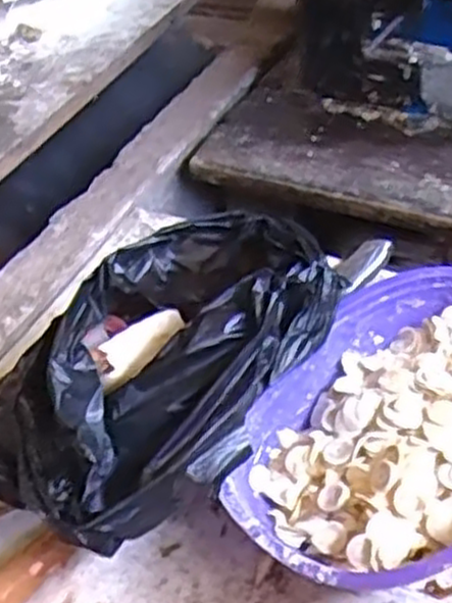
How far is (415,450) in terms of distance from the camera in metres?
0.585

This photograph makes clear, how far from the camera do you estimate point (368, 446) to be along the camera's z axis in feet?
1.985

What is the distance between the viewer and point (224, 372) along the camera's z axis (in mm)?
599

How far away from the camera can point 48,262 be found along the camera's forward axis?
0.863 meters

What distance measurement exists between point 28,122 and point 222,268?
1.621ft

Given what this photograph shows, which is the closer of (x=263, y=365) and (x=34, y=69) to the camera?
(x=263, y=365)

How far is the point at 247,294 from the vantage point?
0.625 metres

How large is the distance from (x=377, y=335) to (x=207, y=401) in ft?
0.658

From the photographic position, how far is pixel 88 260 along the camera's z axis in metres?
0.879

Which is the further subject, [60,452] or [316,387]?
[316,387]

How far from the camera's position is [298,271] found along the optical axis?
627 mm

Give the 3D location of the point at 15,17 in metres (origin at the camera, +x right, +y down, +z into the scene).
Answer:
(-0.336, -0.453, 1.267)

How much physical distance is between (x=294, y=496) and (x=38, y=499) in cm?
18.9

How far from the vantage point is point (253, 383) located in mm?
597

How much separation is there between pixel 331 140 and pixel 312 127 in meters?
0.039

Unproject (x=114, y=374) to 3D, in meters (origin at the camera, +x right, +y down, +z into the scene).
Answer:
(-0.091, 0.060, 0.665)

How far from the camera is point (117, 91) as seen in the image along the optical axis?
1.263 metres

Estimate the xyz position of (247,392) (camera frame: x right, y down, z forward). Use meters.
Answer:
(0.016, 0.066, 0.594)

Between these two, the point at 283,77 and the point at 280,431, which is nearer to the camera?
the point at 280,431

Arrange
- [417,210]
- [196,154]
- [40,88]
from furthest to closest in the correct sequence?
1. [40,88]
2. [196,154]
3. [417,210]

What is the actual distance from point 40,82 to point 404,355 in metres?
0.681

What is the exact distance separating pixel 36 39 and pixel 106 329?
0.638 meters

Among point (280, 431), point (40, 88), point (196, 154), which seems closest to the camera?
point (280, 431)
